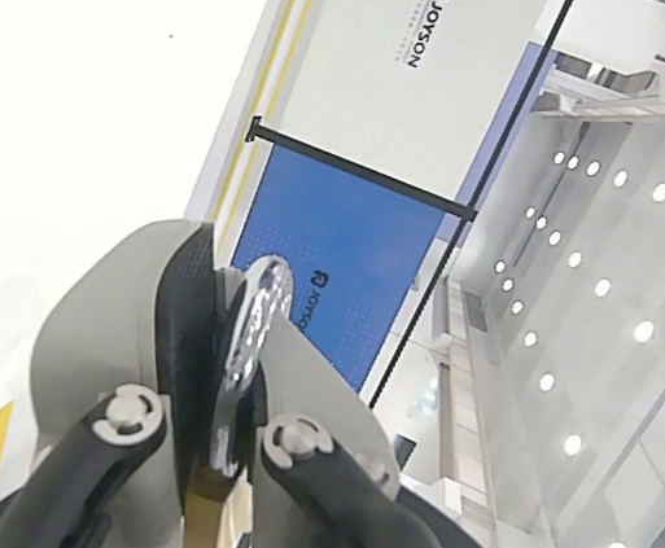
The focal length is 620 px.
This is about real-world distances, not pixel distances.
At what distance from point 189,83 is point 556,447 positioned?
9.083 meters

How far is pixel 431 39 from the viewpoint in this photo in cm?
297.1

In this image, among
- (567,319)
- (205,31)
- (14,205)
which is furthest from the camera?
(567,319)

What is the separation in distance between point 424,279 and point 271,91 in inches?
48.74

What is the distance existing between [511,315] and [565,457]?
7.976 feet

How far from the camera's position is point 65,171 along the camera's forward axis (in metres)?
0.350

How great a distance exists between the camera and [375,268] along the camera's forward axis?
10.736 ft

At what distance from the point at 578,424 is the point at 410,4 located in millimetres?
7008

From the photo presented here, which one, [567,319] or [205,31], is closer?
[205,31]

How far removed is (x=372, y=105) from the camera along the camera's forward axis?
3.105 metres

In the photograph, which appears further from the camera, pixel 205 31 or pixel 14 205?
pixel 205 31

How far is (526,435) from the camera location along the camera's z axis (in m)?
9.122

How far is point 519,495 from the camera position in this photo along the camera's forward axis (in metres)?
8.708

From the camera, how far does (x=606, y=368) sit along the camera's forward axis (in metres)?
8.489

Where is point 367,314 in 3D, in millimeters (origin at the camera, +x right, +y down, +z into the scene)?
(178, 211, 3326)

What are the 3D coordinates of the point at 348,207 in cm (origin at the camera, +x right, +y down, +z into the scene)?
(7.5, -33.6, 322.9)

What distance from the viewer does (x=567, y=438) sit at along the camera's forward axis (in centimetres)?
857.2

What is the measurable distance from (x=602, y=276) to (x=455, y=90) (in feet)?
22.891

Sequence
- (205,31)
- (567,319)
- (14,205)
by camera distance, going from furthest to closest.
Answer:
(567,319) > (205,31) > (14,205)

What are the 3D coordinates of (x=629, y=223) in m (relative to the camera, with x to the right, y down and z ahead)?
(4.025, -0.685, 9.181)

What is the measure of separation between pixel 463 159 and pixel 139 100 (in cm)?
283.2

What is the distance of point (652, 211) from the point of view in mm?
8877
